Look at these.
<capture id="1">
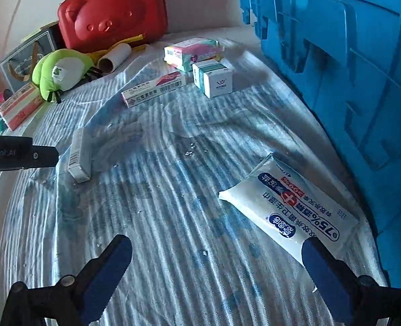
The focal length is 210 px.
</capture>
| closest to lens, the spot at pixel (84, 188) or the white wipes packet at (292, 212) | the white wipes packet at (292, 212) |
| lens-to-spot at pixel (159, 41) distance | 50.9 cm |
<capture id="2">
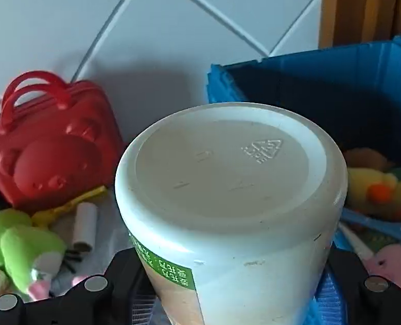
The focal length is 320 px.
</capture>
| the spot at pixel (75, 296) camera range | 7.7 cm |
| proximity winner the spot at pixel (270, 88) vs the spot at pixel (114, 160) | the spot at pixel (270, 88) |
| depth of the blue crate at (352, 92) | 57.2 cm |
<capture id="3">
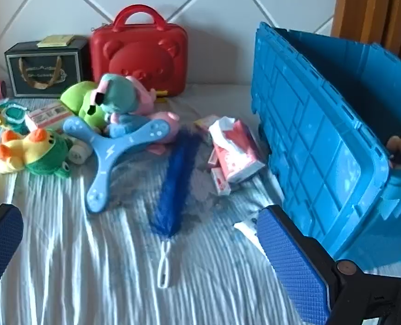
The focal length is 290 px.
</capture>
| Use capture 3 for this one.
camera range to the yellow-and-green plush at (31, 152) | 53.7 cm |
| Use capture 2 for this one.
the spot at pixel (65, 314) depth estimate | 6.9 cm |
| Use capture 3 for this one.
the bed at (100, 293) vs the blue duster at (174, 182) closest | the bed |
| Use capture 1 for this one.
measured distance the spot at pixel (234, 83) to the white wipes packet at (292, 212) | 23.3 cm |
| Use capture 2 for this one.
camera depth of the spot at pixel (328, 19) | 72.8 cm |
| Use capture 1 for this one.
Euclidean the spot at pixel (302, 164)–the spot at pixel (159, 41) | 52.4 cm |
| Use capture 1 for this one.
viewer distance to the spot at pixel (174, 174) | 20.1 cm |
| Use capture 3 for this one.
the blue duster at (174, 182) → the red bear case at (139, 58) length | 40.8 cm |
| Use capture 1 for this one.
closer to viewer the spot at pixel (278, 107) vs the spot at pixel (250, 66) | the spot at pixel (278, 107) |
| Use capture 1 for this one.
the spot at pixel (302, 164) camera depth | 18.6 cm |
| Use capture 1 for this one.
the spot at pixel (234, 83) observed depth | 30.3 cm |
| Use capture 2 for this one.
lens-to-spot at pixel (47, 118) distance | 55.8 cm |
